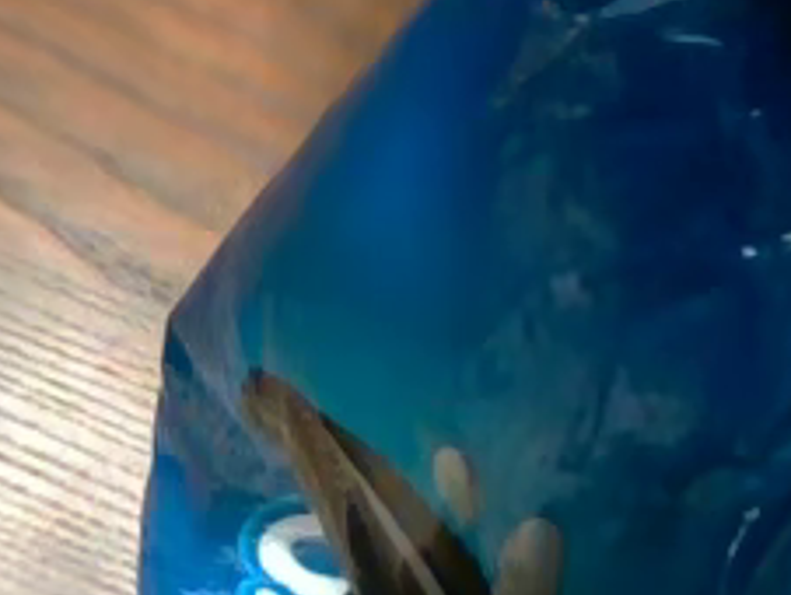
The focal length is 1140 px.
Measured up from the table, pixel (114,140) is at 0 millimeters.
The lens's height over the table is 248 millimeters.
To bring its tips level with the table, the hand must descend 157 millimeters.
